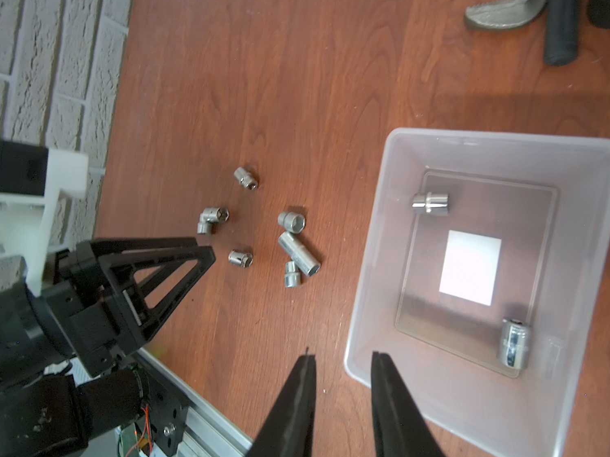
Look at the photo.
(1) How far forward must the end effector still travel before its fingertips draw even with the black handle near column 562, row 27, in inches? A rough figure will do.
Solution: 6 inches
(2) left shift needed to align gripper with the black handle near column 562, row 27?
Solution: No
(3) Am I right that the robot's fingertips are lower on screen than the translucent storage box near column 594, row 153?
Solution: Yes
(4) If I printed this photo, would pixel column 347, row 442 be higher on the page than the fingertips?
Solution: No
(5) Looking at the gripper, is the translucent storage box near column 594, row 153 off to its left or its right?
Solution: Right
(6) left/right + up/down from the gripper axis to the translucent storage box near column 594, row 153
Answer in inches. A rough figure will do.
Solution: 4 inches right; 2 inches up
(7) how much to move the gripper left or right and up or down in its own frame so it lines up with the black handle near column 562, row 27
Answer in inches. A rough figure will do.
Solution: 6 inches right; 4 inches up
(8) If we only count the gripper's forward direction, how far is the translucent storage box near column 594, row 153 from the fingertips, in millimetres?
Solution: 64 millimetres
